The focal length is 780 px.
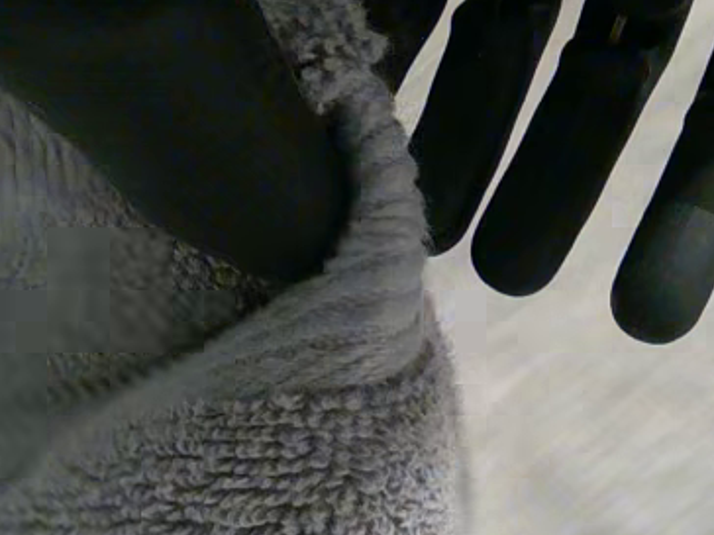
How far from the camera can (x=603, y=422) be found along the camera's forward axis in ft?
1.940

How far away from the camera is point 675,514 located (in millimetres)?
564

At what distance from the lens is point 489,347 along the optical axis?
2.076 ft

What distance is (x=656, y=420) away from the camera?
576 millimetres

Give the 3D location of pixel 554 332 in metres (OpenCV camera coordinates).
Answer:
(0.159, 0.052, 0.613)

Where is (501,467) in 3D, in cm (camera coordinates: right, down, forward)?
(11.9, 16.5, 62.1)

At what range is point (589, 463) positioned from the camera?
0.593 meters

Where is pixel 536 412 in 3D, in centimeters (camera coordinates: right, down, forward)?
(14.6, 11.8, 61.3)

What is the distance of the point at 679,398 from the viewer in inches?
22.45

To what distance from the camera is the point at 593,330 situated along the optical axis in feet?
1.968

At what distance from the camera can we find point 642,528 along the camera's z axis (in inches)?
22.56

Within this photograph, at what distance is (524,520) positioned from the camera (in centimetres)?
61.0
